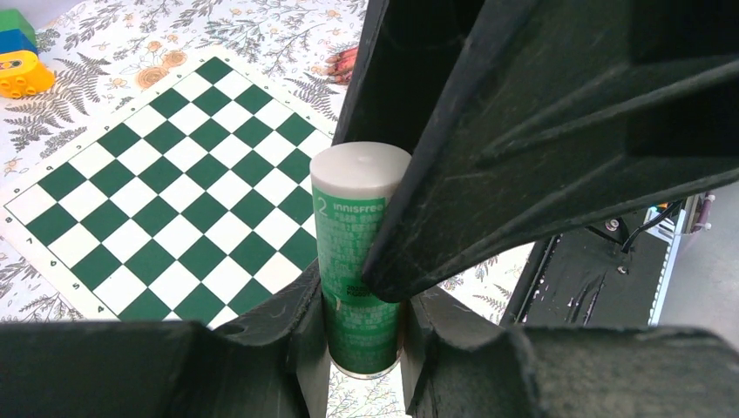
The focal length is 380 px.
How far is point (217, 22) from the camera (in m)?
0.537
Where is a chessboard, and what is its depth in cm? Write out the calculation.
Pixel: (166, 192)
Opposite edges: (64, 294), (319, 114)
Span in the image = √((319 - 64)² + (294 - 114)²) = 312 px
True span ≈ 33.6 cm
Depth = focal length · true span / span in the image = 380 · 33.6 / 312 = 40.9 cm
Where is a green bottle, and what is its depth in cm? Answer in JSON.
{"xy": [355, 252], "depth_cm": 8.4}
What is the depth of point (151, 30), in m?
0.520
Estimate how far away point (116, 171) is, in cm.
42.5
